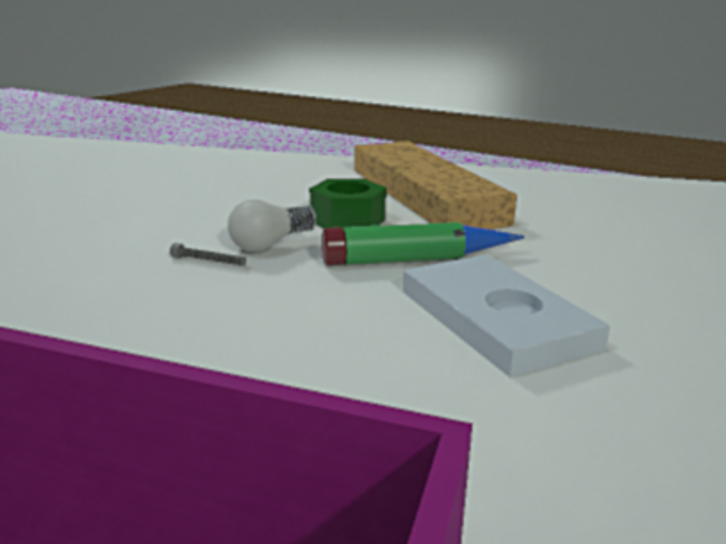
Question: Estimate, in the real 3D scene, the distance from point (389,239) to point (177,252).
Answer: approximately 3.4 inches

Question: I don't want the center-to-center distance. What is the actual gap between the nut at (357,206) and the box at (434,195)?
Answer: approximately 0.7 inches

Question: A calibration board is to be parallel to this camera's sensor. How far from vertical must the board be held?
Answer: approximately 24°

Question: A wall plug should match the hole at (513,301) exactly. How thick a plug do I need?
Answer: approximately 0.7 inches

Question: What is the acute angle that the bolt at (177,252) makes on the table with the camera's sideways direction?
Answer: approximately 19°

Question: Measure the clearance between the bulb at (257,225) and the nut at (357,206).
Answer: approximately 0.5 inches

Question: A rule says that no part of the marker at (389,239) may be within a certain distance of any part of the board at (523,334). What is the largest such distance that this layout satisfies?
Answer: approximately 0.5 inches

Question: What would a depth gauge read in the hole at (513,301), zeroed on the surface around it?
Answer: approximately 0.2 inches

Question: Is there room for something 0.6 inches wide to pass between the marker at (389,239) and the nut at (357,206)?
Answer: yep

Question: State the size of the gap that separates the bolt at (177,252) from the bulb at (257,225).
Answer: approximately 0.3 inches

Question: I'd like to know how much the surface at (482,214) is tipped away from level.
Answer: approximately 90°

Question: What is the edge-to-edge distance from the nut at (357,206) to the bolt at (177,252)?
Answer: approximately 2.0 inches

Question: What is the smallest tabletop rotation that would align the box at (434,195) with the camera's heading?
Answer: approximately 22°

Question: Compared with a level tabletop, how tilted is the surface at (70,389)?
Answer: approximately 90°

